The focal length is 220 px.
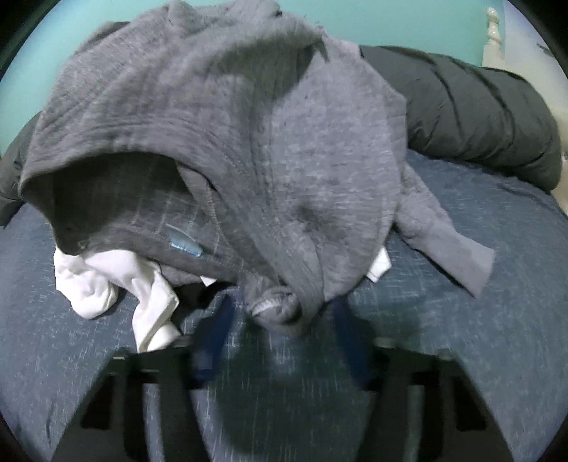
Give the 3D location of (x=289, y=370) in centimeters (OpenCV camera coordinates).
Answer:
(0.6, 7.6, 11.6)

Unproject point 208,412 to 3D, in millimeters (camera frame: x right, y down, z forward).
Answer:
(-43, 102, 98)

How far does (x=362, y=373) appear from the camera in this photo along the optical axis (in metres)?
0.065

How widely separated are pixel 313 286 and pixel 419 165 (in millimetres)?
260

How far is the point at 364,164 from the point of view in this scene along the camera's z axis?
118mm

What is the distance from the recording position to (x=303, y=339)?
0.422 feet

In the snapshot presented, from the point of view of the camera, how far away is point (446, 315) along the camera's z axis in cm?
12.7

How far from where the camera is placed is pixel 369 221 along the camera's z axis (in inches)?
4.98

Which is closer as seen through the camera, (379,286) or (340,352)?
(340,352)

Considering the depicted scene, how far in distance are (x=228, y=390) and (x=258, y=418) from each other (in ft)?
0.084

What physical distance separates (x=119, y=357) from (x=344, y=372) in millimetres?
120

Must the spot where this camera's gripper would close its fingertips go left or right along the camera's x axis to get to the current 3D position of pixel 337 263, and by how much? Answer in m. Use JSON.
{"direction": "right", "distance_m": 0.035}

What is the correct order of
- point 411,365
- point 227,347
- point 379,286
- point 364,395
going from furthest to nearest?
point 379,286 → point 227,347 → point 364,395 → point 411,365

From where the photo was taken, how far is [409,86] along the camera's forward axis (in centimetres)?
21.3

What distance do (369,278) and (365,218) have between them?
53 millimetres

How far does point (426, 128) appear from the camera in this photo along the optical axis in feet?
0.770

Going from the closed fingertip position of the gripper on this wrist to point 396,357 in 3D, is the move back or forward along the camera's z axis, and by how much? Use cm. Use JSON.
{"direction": "back", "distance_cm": 6.8}

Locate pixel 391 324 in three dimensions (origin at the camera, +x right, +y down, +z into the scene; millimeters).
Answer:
(77, 56, 130)

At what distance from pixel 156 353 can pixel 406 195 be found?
8.64 inches

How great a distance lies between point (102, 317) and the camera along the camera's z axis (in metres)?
0.133

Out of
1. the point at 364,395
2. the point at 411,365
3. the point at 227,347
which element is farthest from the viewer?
the point at 227,347

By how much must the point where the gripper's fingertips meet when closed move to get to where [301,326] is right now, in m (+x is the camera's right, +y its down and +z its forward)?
(0.012, 0.012, -0.006)

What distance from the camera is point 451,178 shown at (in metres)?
0.237

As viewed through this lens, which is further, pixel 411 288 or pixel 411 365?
pixel 411 288

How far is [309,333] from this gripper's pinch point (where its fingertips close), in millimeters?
27

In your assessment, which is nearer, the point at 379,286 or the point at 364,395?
the point at 364,395

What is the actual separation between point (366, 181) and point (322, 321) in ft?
0.306
